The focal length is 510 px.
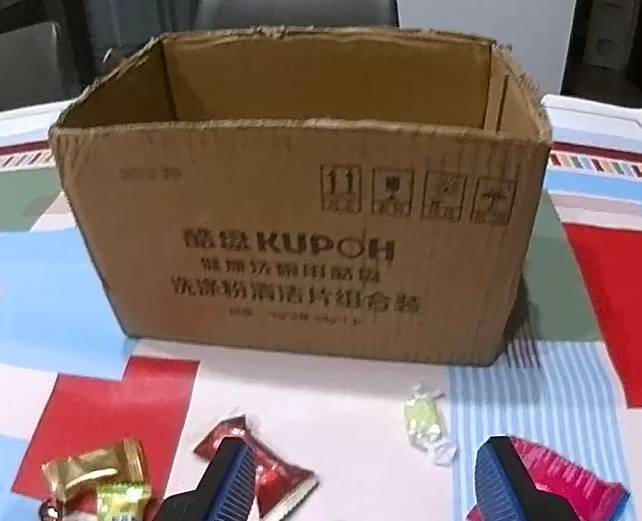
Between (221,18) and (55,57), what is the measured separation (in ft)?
1.024

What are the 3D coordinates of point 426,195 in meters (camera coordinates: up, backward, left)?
(0.027, -0.211, -0.044)

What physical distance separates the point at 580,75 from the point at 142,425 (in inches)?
133.58

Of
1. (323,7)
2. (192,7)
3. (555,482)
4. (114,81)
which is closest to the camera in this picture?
(555,482)

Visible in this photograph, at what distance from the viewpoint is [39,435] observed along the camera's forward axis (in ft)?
0.858

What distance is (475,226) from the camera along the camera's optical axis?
21.7 cm

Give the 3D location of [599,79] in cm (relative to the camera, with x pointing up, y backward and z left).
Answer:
(123.1, -285.7, -177.9)

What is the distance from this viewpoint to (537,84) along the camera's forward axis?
1311mm

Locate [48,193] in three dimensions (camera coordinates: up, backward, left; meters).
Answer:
(0.075, -0.483, 0.285)

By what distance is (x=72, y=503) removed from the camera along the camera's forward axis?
0.753 feet

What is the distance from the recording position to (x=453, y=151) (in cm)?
19.4

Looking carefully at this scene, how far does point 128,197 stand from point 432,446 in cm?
19.5

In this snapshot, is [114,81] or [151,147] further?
[114,81]

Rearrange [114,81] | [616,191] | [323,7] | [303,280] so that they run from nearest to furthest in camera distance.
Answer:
[303,280] → [114,81] → [616,191] → [323,7]

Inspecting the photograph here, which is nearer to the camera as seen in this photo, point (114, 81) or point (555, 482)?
point (555, 482)

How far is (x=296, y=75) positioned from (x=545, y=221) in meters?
0.232

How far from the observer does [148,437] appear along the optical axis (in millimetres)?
262

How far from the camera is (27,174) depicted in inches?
20.73

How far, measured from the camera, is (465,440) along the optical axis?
25.0 centimetres

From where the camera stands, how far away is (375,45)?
1.021 feet

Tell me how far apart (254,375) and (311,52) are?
0.208 metres

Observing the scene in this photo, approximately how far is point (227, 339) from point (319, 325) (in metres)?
0.060

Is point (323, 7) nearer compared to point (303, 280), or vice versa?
point (303, 280)
